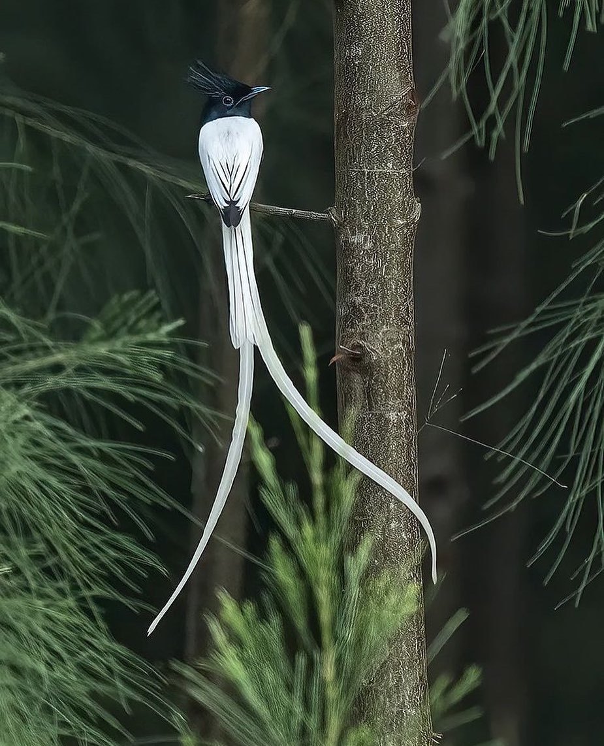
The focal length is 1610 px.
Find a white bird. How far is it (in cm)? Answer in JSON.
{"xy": [245, 306], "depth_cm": 109.8}
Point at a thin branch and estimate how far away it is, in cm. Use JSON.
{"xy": [276, 210], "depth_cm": 112.0}
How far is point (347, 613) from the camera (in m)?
1.064
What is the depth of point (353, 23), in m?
1.111
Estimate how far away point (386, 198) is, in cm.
111.1
